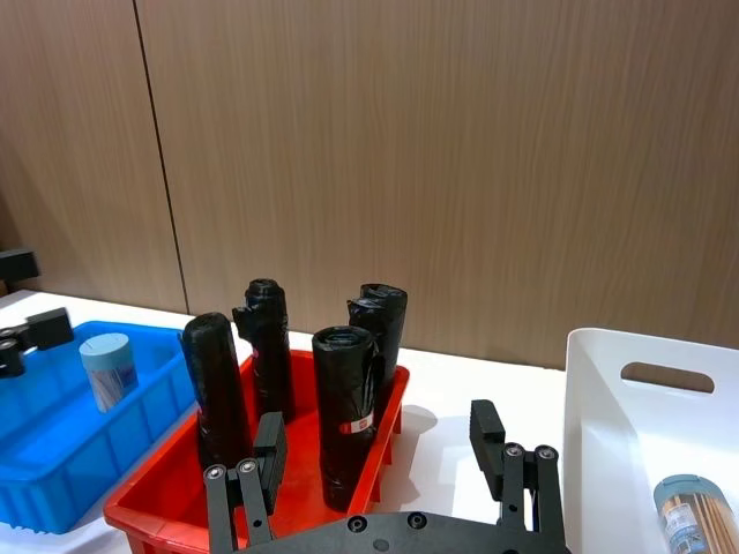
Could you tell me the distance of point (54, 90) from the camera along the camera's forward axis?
68.5 centimetres

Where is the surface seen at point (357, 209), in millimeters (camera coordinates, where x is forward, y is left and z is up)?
(610, 14, 91)

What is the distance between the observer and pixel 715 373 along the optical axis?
42.7cm

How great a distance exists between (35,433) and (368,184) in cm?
47.9

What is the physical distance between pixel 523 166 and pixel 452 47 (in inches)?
6.16

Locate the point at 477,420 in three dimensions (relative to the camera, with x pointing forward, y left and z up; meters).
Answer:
(0.148, -0.036, -0.047)

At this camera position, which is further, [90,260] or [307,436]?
[90,260]

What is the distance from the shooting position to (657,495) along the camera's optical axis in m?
0.366

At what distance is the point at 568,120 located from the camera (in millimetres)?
496

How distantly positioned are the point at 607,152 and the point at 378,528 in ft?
1.669

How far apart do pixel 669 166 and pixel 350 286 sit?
410mm

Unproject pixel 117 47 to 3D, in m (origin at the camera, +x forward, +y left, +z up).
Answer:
(0.629, 0.349, 0.321)

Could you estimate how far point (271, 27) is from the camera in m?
0.558

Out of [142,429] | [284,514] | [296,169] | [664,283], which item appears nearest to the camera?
[284,514]

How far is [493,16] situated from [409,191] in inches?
8.32

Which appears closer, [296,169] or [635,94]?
[635,94]

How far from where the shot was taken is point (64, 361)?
542 mm

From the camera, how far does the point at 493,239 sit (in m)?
0.569

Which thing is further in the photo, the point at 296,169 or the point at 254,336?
the point at 296,169

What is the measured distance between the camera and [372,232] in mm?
615

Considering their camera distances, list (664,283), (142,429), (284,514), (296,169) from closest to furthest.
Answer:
(284,514) → (142,429) → (664,283) → (296,169)

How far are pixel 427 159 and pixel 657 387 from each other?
0.351 metres

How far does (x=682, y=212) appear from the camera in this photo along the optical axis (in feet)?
1.623
